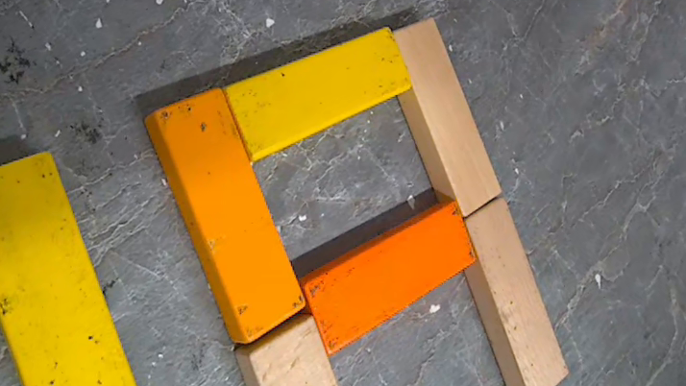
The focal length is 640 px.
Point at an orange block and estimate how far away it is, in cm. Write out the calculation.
Pixel: (395, 269)
Edge pixels: (371, 241), (408, 306)
Size in pixels = sqrt((408 - 371)^2 + (306 - 241)^2) = 75 px
True size ≈ 3.1 cm
Distance from the camera = focal length * true size / size in pixels = 640 * 3.1 / 75 = 26.5 cm
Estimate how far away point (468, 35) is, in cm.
35.1
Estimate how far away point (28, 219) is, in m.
0.204
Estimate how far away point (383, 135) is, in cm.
30.7
